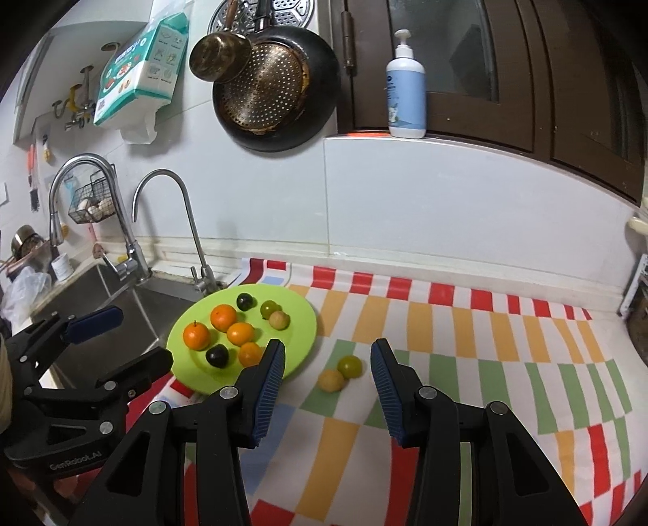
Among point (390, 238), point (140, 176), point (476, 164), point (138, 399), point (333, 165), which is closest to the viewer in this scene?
point (138, 399)

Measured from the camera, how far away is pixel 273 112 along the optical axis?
29.9 cm

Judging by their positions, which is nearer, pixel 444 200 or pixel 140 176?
pixel 444 200

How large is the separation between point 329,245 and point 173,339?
0.993 ft

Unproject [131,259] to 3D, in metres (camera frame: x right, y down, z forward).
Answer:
(-0.494, -0.047, 0.486)

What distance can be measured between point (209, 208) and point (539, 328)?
66.9 centimetres

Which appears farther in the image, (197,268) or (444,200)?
(197,268)

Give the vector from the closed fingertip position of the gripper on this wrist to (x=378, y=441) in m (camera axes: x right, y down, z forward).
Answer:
(0.048, 0.122, 0.073)

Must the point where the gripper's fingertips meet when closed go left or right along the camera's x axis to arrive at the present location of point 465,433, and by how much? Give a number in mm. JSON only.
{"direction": "right", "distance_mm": 45}

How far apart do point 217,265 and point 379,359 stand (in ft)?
1.637

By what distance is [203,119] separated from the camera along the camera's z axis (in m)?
0.365

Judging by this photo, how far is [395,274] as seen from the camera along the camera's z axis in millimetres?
413

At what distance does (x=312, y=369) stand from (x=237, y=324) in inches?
4.46

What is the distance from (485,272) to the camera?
367 mm

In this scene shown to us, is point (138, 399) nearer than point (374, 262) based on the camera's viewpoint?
Yes

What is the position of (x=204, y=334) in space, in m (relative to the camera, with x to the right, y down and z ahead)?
(-0.164, 0.075, 0.299)

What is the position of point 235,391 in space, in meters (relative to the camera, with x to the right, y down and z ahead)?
(-0.032, 0.039, 0.076)

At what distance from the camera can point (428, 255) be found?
0.395m

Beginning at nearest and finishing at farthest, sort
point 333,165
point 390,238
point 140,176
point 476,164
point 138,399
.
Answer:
point 138,399, point 476,164, point 333,165, point 390,238, point 140,176

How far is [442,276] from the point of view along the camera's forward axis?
388 millimetres

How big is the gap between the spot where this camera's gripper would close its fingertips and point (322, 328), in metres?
0.222

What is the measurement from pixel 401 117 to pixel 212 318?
0.398 meters

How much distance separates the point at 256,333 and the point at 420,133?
0.381 metres

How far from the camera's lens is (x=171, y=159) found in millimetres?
430

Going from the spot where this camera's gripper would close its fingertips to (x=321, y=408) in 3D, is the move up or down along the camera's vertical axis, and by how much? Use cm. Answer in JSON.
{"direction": "down", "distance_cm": 10.1}

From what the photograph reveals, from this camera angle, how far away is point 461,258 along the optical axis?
14.88 inches

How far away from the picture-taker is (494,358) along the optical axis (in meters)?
0.269
